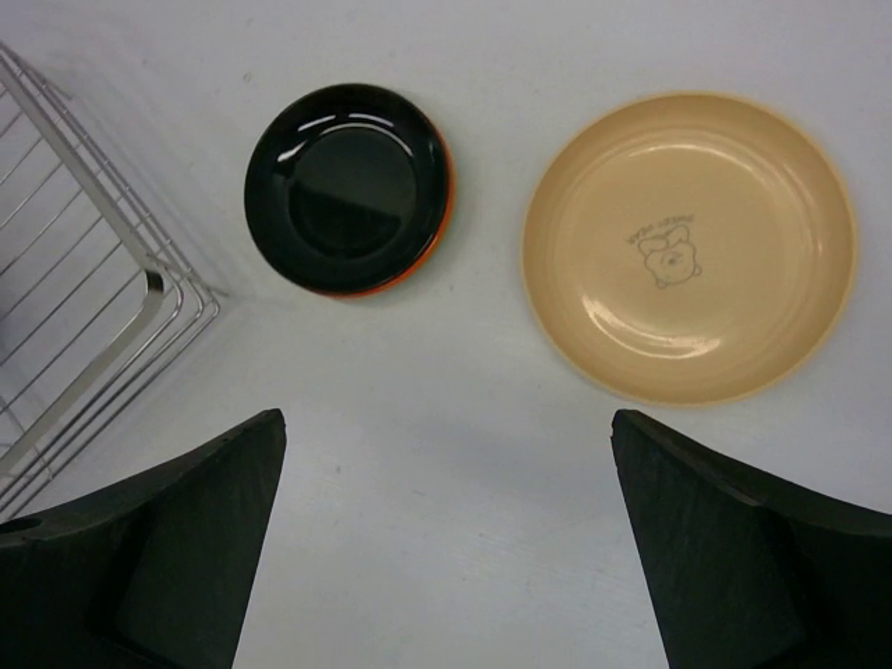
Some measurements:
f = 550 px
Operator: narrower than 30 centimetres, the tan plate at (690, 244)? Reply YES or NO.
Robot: YES
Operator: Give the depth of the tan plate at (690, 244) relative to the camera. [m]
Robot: 0.356
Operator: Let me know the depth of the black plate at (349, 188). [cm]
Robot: 39.2
